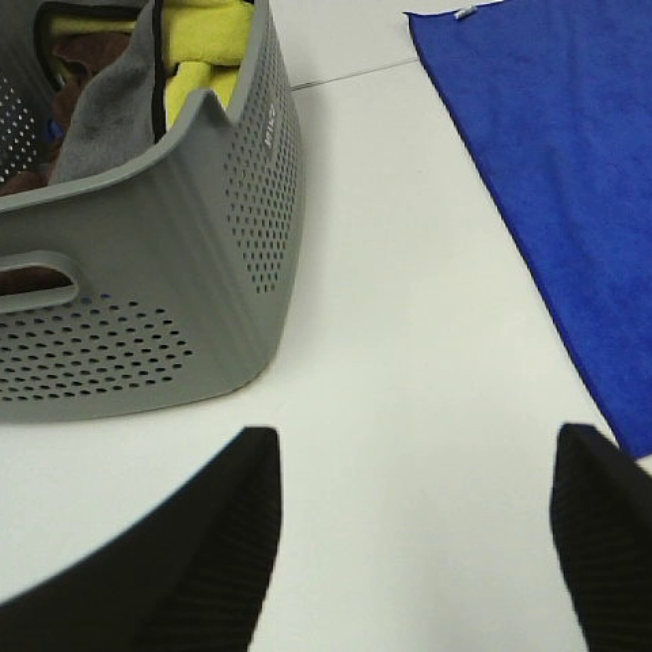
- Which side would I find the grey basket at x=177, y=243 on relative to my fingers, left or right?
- left
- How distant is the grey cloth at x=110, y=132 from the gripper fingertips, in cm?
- ~43.9 centimetres
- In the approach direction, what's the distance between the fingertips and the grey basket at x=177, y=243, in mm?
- ~235 millimetres
